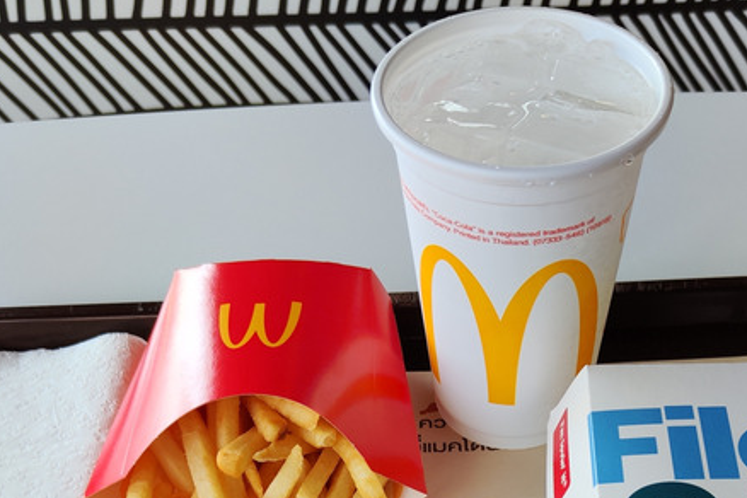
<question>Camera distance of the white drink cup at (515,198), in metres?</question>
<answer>I'd estimate 0.402 m.</answer>
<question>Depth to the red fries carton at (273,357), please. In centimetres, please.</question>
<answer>Estimated at 44.0 cm.</answer>
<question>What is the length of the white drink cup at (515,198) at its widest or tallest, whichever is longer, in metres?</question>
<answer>I'd put the white drink cup at (515,198) at 0.135 m.</answer>
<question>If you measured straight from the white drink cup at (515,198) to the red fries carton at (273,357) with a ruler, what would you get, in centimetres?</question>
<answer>Best guess: 9.6 cm.</answer>
